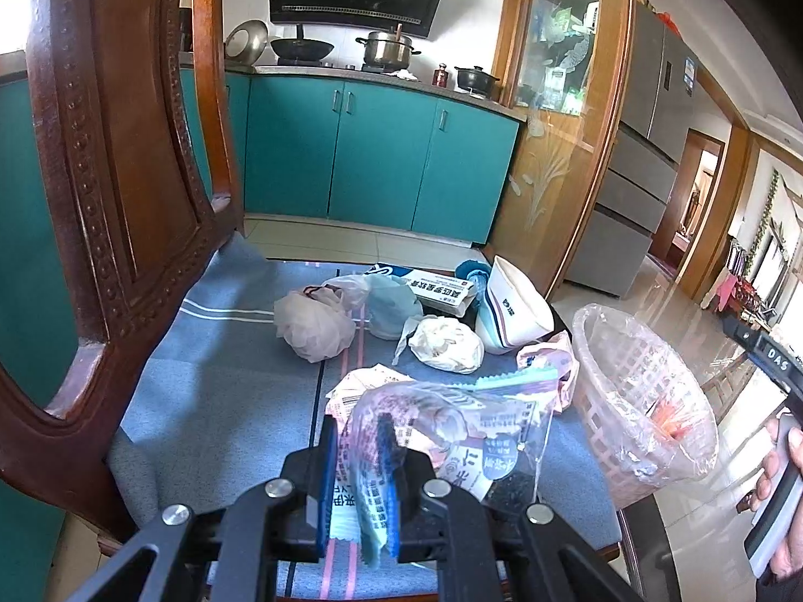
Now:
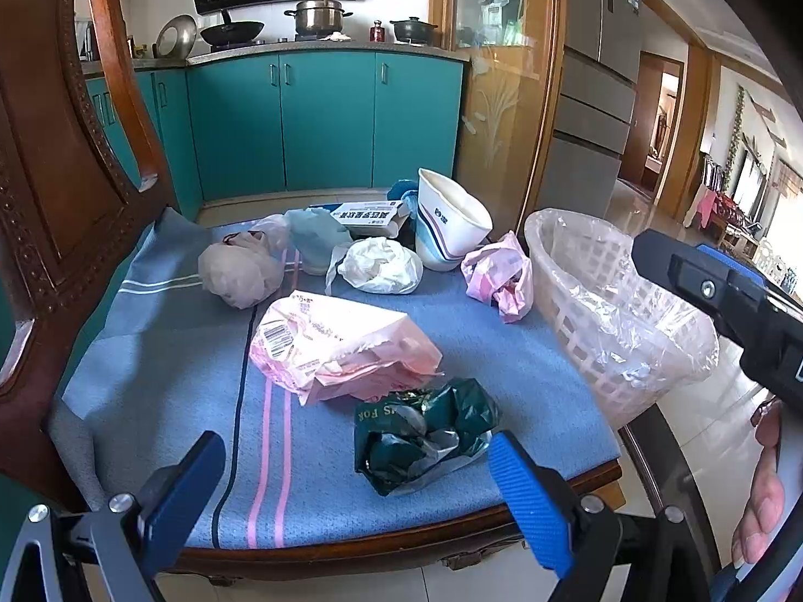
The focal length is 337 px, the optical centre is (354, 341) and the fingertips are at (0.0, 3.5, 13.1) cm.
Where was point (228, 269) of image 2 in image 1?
[310, 325]
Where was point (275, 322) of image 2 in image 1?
[355, 390]
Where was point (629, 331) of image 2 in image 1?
[648, 437]
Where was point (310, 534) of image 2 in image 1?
[378, 590]
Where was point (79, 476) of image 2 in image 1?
[144, 515]
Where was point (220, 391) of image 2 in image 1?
[288, 444]
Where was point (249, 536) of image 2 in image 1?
[323, 590]
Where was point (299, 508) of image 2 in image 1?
[370, 568]
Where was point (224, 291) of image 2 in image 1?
[301, 345]
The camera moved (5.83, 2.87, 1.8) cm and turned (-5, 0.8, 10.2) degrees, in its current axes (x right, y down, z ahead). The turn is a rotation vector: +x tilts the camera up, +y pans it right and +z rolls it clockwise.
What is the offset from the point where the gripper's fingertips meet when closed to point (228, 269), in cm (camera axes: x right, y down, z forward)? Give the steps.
In image 1: (310, 325)
Lens distortion: too large to triangulate
Depth by eye ≈ 25.8 cm
Right of the camera ≈ -10.3 cm
Down from the camera ≈ -5.9 cm
From the fingertips = (right, down, depth) - fingertips = (-10.3, -5.9, 25.8) - (0.0, 3.5, 13.1) = (-10.3, -9.4, 12.7) cm
Between the fingers? no
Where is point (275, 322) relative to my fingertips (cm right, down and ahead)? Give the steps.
In image 1: (355, 390)
Lens distortion: small
Corrected for the turn = (355, 390) rotated by (5, -0.8, -10.2) degrees = (356, 360)
Shift in x = 356 - 275 = 81 px
Pixels from centre = 356 - 354 = 2 px
Depth = (focal length · move right - pixels from centre · move ahead) / shift = (337 · 5.83 - 2 · 1.8) / 81 = (1964.71 - 3.6) / 81 = 1961.11 / 81 = 24.2 cm
Right of the camera = (x - centre x) · depth / focal length = (275 - 354) · 24.2 / 337 = -5.7 cm
Down from the camera = (y - centre y) · depth / focal length = (322 - 341) · 24.2 / 337 = -1.4 cm
From the fingertips = (right, down, depth) - fingertips = (-5.7, -1.4, 24.2) - (0.0, 3.5, 13.1) = (-5.7, -4.9, 11.1) cm
Between the fingers? no
